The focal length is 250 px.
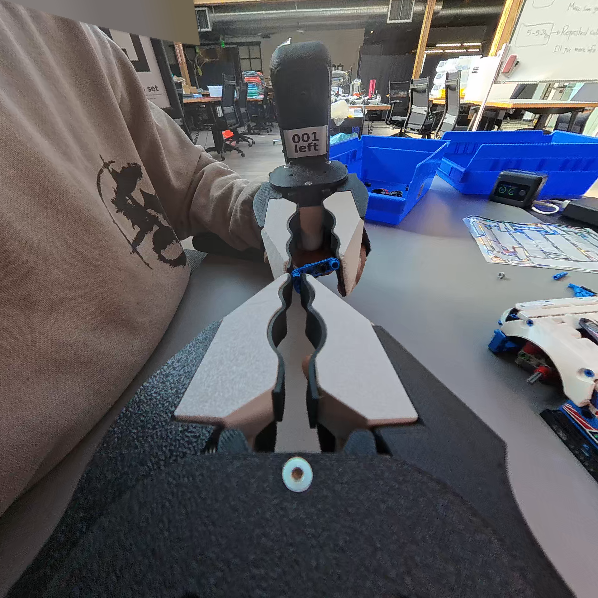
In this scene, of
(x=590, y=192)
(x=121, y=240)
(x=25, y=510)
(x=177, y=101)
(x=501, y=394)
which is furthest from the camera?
(x=590, y=192)

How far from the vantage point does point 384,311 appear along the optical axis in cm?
28.1

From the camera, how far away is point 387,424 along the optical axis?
63mm

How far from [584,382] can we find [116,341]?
34.0 cm

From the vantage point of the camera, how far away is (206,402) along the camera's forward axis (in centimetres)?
6.7

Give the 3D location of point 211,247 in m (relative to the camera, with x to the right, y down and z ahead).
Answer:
(-0.137, -0.080, 0.392)

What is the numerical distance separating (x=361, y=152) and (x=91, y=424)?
74.7 centimetres

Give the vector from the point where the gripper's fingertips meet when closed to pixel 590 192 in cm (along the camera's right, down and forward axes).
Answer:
(89.7, -31.3, 61.9)

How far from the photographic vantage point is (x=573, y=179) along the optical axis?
21.48 inches

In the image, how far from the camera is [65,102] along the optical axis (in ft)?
0.669

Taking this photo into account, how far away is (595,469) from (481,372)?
7.9 centimetres

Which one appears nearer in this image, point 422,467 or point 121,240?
point 422,467

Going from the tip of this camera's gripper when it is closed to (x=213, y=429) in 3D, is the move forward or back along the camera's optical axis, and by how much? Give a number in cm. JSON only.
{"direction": "back", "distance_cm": 9.1}

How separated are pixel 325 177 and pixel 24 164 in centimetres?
21.0

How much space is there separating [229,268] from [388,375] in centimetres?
31.7

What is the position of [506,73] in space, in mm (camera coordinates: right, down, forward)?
(1750, -1905, 2115)

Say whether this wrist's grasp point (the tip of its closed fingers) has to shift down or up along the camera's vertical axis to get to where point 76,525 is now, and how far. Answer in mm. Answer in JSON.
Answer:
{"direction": "down", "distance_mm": 56}

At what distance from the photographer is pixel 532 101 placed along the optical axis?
236.9 centimetres

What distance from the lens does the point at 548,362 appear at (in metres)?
0.203

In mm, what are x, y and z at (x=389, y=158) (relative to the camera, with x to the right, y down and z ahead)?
(230, -359, 640)

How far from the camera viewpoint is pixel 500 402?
0.197 meters

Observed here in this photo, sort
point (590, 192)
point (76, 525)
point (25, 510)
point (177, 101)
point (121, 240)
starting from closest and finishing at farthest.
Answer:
point (76, 525) → point (25, 510) → point (121, 240) → point (177, 101) → point (590, 192)

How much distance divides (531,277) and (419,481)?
0.400 m

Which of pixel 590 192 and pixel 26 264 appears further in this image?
pixel 590 192

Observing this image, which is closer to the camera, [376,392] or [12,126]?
[376,392]

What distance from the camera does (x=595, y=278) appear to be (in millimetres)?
323

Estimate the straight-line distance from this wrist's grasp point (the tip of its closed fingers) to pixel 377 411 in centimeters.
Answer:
10.0
